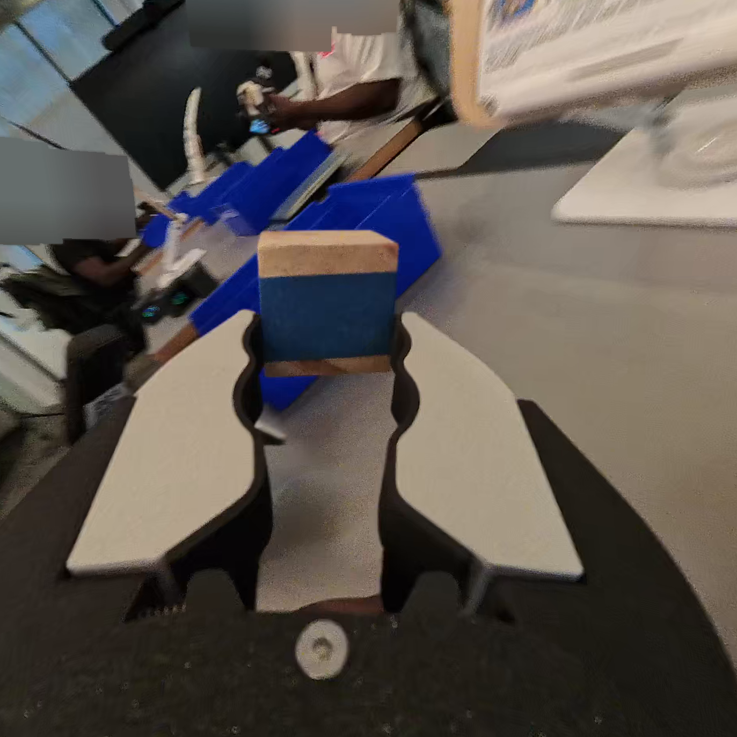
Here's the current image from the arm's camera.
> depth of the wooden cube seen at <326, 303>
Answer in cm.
Approx. 12.2cm.
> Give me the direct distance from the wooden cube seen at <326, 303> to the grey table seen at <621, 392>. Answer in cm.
Approx. 23.4cm.
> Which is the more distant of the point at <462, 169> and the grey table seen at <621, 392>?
The point at <462, 169>.
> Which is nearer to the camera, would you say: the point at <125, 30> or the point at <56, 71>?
The point at <125, 30>.
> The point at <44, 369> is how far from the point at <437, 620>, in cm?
Approx. 520.9cm.
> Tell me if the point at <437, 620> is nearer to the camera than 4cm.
No.
